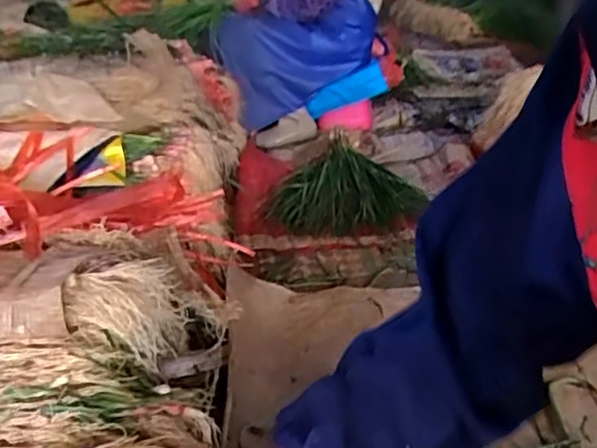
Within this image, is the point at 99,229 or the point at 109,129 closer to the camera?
the point at 99,229

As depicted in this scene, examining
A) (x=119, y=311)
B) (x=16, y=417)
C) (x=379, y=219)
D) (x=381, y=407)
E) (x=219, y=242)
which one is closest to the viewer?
(x=381, y=407)

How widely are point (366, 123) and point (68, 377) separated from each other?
77.82 inches

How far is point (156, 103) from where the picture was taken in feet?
4.262

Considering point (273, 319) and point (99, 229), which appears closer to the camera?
point (99, 229)

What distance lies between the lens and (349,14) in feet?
7.731

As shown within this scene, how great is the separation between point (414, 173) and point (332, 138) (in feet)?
1.007

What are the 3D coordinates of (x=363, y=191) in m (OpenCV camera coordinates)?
(0.182, -0.090, 1.772)

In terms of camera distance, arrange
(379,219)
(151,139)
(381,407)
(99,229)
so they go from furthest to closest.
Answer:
(379,219) > (151,139) > (99,229) > (381,407)

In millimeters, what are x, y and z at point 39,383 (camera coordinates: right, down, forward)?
(-265, 164, 675)

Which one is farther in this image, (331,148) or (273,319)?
(331,148)

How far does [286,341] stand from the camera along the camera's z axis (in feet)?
3.891

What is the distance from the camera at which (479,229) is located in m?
0.354

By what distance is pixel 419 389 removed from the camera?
402mm

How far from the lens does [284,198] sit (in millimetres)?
1712

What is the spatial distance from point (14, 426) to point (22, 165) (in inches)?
21.55

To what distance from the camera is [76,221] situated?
799 mm

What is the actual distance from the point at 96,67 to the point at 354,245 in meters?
0.710

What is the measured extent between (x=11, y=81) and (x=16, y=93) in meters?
0.049

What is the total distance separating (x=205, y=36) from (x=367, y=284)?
144.9 cm

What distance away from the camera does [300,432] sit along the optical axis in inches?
15.82

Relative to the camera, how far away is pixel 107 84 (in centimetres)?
123.9

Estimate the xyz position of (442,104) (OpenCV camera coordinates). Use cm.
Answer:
(62.2, -51.3, 268.8)
